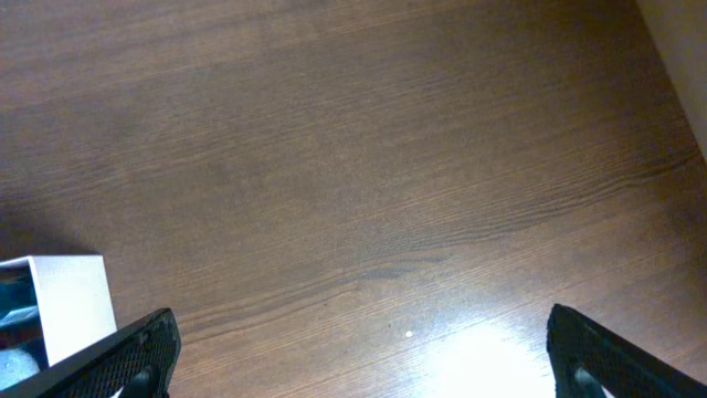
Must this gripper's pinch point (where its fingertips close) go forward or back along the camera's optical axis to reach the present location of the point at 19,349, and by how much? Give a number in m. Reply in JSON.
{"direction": "forward", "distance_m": 0.142}

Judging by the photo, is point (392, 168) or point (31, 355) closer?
point (31, 355)

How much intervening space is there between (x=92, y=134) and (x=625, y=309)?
0.604 meters

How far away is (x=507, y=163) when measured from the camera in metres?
0.411

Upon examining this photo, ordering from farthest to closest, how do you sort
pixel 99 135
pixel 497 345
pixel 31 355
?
1. pixel 497 345
2. pixel 99 135
3. pixel 31 355

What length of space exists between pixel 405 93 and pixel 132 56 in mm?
295

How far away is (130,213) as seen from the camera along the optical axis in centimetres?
34.7

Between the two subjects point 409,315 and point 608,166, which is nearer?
point 409,315

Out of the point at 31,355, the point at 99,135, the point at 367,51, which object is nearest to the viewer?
the point at 31,355

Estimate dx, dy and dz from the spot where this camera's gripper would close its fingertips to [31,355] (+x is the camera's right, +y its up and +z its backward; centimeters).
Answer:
(-21.6, -7.2, -14.7)

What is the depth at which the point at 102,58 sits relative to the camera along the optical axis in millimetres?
366

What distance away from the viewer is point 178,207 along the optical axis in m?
0.354

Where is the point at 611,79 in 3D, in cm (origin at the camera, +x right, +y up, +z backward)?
(33.2, 15.1, -45.1)

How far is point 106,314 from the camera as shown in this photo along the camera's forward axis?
32.1cm

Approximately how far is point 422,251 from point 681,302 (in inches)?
12.56

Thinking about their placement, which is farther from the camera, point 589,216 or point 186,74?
point 589,216

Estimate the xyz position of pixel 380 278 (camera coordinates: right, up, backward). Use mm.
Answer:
(31, -83, -371)

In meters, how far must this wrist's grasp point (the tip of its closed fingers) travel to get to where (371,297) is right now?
0.281

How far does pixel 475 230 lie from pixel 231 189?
264 millimetres

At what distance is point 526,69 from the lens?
43.6 cm

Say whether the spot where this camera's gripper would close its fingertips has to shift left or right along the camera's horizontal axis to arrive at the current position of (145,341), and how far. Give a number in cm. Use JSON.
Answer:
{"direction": "left", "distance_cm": 4.4}

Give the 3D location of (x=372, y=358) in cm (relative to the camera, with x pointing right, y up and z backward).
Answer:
(2.3, -16.1, -35.8)

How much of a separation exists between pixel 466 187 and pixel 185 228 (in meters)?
0.299

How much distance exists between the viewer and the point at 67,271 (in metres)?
0.282

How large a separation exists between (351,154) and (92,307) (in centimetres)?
27.5

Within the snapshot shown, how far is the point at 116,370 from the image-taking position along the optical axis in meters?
0.068

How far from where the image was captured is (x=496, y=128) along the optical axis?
1.366 feet
